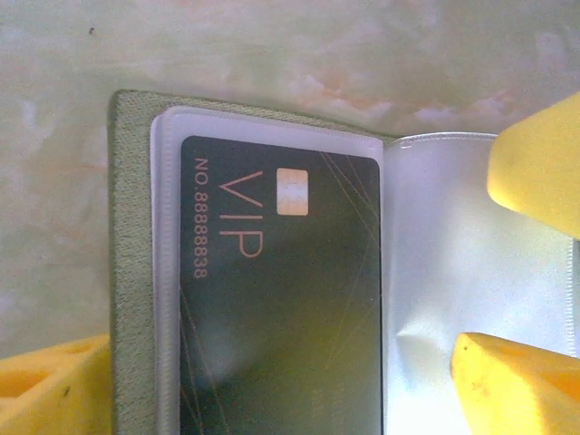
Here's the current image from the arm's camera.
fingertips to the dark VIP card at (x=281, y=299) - Left 3 mm / up 16 mm / back 6 mm
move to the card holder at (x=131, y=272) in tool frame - Left 33 mm / up 28 mm / back 12 mm
